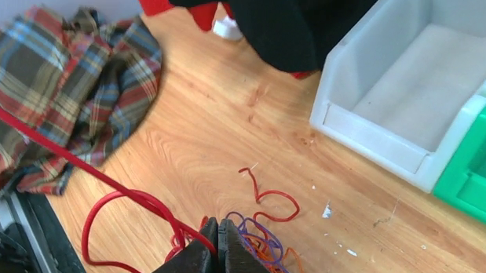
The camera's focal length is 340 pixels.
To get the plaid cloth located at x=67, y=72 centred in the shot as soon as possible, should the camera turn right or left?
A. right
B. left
B
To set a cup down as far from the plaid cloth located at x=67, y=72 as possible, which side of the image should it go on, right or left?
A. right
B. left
A
